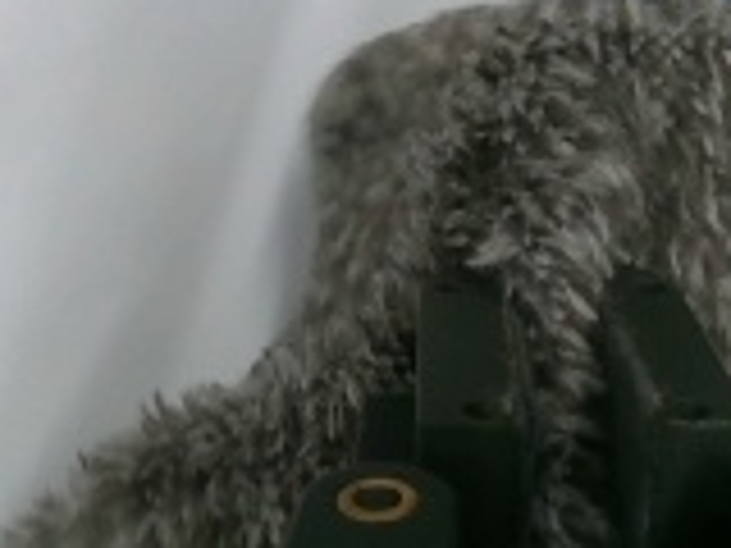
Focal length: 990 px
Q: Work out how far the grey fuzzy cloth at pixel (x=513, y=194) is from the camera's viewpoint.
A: 4.3in from the camera.
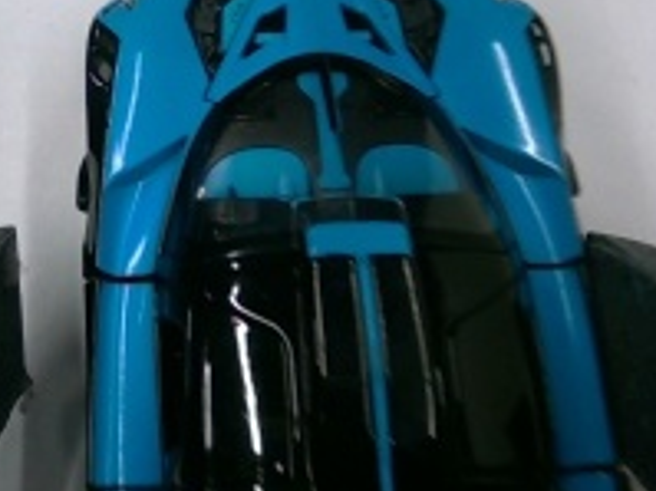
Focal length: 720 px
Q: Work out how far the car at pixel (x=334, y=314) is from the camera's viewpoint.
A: 2.7in from the camera.
